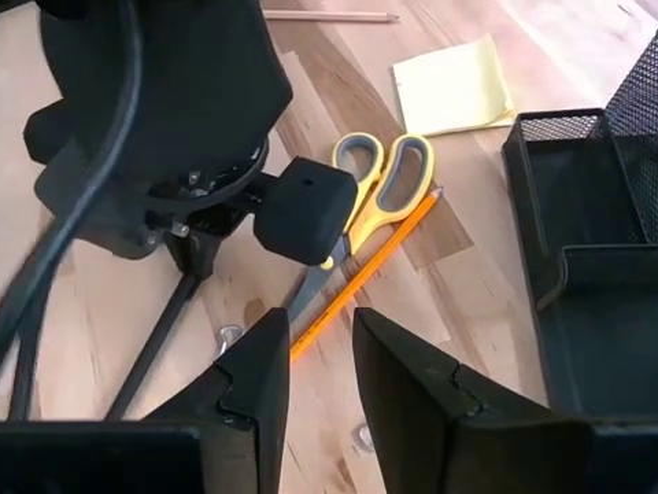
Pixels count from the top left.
(1) What distance lies between the orange-handled scissors located at x=373, y=214 and the tips of the gripper? Tell me briefly.
Solution: That's about 20.1 centimetres.
(2) Can you confirm the organizer located at x=610, y=166 lies to the right of the end effector? (Y/N)
Solution: Y
(3) How far apart are the jaw tips and the orange pencil located at x=333, y=309? Tell me briefly.
Solution: I'd put it at 17.7 centimetres.
(4) Tell me the along-axis distance from the gripper's tips to the organizer located at x=610, y=166. Tell me briefly.
Solution: Approx. 18.1 centimetres.
